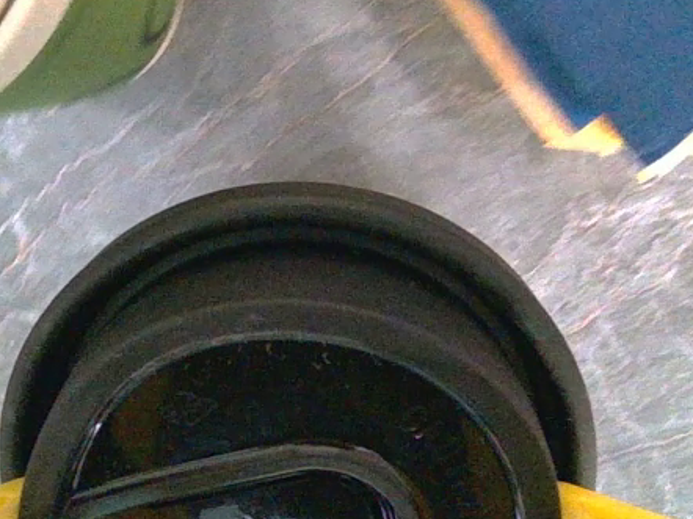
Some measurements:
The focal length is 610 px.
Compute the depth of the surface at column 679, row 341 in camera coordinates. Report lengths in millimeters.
about 203 mm

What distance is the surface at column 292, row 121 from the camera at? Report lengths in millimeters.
about 183 mm

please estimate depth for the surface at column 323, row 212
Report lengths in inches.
about 3.4 in

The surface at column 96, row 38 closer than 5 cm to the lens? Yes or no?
no

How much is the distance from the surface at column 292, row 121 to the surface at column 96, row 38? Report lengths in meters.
about 0.081 m

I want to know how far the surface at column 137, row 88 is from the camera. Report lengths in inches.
about 7.1 in

